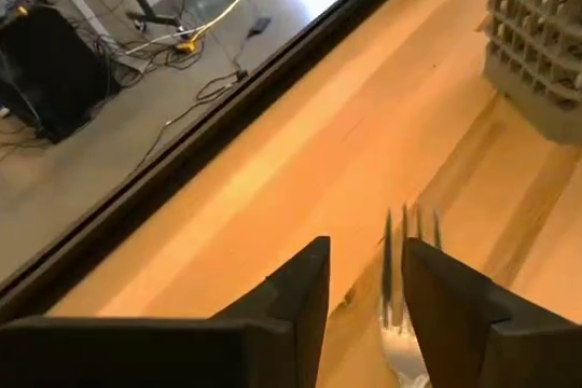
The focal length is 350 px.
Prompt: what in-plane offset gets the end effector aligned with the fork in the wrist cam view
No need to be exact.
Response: right: 2 cm, then down: 6 cm

